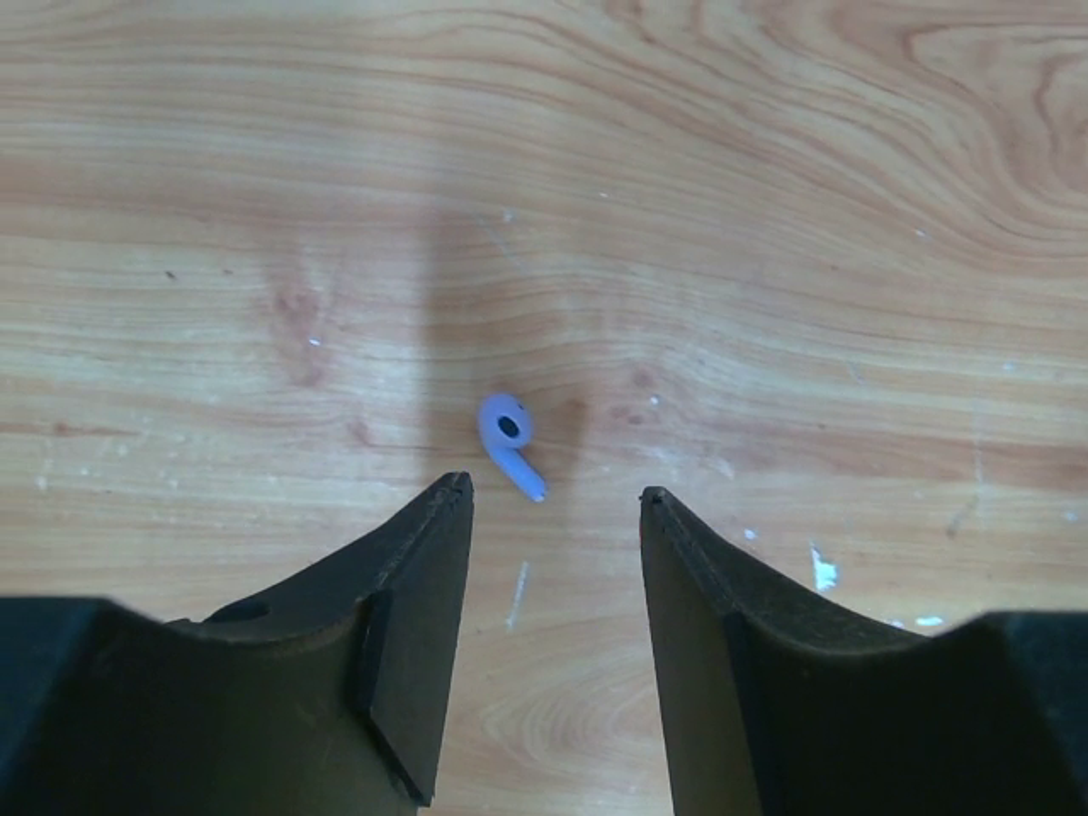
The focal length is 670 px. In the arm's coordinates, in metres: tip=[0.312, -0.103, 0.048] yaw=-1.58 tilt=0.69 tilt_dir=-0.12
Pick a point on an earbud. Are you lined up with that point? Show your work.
Earbud: at (504, 420)
Going straight down, the gripper lands at: (541, 455)
Gap right in the picture ≈ -0.011 m
Gap up in the picture ≈ 0.010 m
Picture right, in the arm's axes = (cos(yaw), sin(yaw)) = (cos(-1.58), sin(-1.58)) = (-0.009, -1.000)
Picture up, in the arm's axes = (-sin(yaw), cos(yaw)) = (1.000, -0.009)
Move = gap right × picture right + gap up × picture up = -0.011 × (-0.009, -1.000) + 0.010 × (1.000, -0.009) = (0.010, 0.011) m
Goal = tip + move = (0.312, -0.103) + (0.010, 0.011) = (0.322, -0.092) m
Distance to move = √(0.010² + 0.011²) = 0.015 m
Lined up (within 0.02 m)? 0.015 < 0.02, so yes
